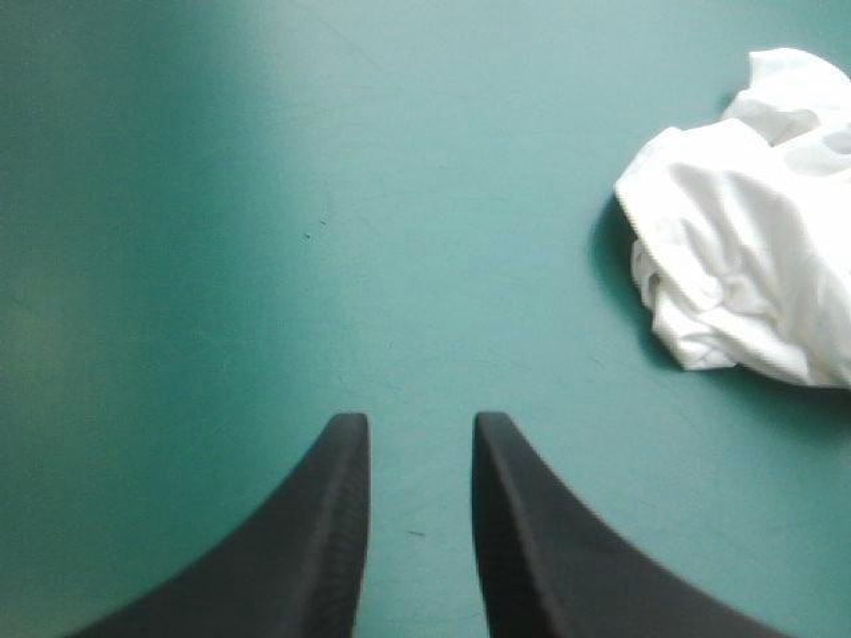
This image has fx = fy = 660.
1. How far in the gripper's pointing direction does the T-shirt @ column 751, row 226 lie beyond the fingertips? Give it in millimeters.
240 millimeters from the fingertips.
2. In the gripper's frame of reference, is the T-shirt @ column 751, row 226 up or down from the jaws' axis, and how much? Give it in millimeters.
Move the gripper 24 millimeters down.
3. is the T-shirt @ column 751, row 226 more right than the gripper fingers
yep
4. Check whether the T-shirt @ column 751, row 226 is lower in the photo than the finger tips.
Nope.
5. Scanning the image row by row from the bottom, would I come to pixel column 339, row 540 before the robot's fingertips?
Yep.
